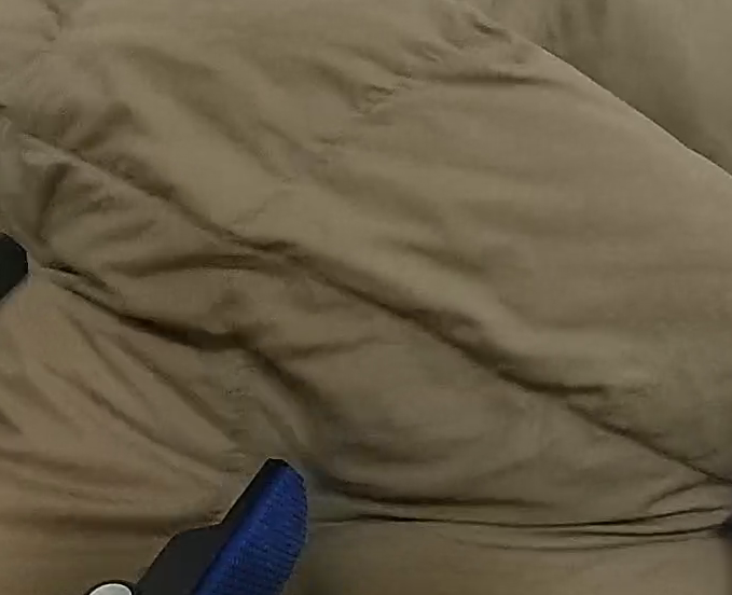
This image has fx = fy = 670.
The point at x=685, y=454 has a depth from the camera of 9 centimetres.
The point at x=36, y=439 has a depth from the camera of 12 centimetres.
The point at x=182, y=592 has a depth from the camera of 7 centimetres.
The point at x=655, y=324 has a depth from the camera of 9 centimetres.
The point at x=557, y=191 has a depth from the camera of 9 centimetres.
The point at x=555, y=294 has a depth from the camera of 9 centimetres.
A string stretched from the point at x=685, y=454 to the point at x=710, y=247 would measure 3 centimetres.
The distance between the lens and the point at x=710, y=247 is 9 centimetres.
